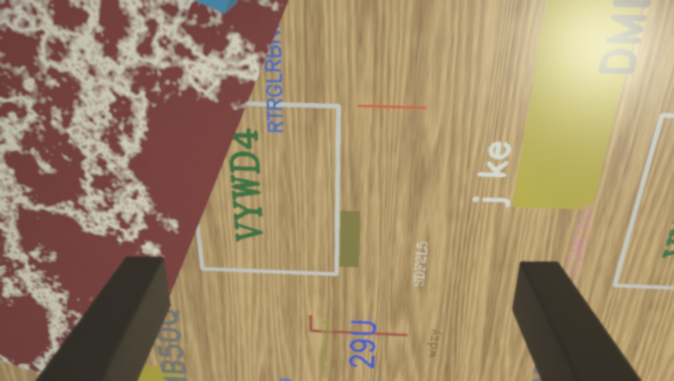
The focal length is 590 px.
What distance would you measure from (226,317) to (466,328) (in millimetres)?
187

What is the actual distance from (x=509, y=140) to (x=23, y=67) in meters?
0.317

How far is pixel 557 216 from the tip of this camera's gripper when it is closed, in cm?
33.8

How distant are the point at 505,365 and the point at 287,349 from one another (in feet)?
0.576

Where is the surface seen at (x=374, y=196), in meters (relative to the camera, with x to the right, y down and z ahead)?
(0.026, 0.004, 0.410)

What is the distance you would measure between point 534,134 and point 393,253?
0.129m

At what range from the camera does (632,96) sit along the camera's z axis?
1.207ft

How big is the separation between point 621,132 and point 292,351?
0.293 m

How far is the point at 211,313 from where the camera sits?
0.465 metres

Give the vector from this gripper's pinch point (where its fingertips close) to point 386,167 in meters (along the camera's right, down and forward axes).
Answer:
(0.033, -0.033, 0.292)

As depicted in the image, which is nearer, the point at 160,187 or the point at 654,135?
the point at 654,135

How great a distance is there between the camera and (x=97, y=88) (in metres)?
0.383

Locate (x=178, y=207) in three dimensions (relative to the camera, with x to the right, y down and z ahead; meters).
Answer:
(-0.113, 0.012, 0.420)

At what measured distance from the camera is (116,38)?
367 mm

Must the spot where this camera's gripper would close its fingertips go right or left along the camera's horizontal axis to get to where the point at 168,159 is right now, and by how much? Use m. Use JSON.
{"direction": "left", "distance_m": 0.116}

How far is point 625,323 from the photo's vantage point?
0.448m

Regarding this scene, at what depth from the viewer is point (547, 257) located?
0.425m

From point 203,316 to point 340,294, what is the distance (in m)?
0.111

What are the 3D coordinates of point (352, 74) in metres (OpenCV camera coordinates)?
(0.010, -0.073, 0.371)

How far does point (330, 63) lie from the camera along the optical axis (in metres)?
0.369

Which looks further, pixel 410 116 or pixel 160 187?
pixel 160 187

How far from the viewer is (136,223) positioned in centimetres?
42.8

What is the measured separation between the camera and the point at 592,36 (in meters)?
0.353
